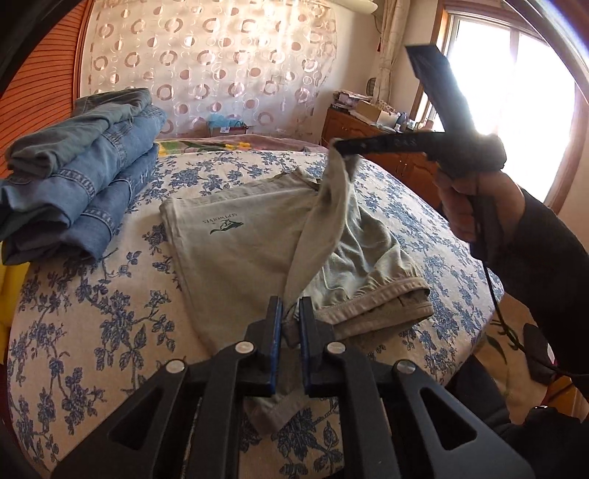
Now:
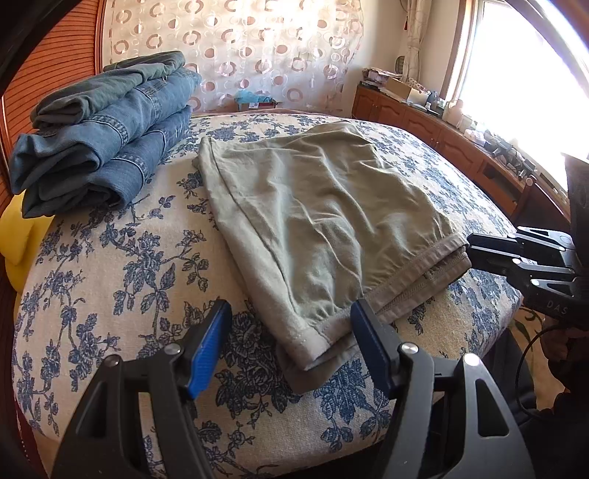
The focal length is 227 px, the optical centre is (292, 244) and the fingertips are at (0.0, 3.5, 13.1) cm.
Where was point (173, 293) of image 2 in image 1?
[145, 353]
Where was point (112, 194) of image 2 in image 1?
[83, 251]
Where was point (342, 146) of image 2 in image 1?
[302, 193]
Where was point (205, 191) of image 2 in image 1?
[169, 248]
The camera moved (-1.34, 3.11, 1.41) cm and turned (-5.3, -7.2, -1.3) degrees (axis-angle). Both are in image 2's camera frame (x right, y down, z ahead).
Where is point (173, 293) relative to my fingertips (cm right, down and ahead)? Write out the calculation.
Match in image 1: (145, 353)
Lens distortion: too large to triangulate
Estimated depth ≈ 12.5 cm
Right of the camera ≈ -7.4 cm
Down from the camera ≈ 3.1 cm
From the fingertips = (right, down, depth) − fingertips = (-7.4, 3.1, 12.5) − (0.0, 3.5, 13.1) = (-7.4, -0.4, -0.6) cm
Would the fingertips close on that exact spot? no
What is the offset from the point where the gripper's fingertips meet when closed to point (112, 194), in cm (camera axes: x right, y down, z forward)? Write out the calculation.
Match in image 1: (83, 251)
Lens distortion: too large to triangulate
Estimated depth ≈ 15.1 cm
Right of the camera ≈ -16.1 cm
Down from the camera ≈ -4.5 cm
From the fingertips = (right, down, depth) − fingertips = (-16.1, -4.5, 15.1) − (0.0, 3.5, 13.1) = (-16.1, -8.0, 2.0) cm
Would the fingertips close on that exact spot? no
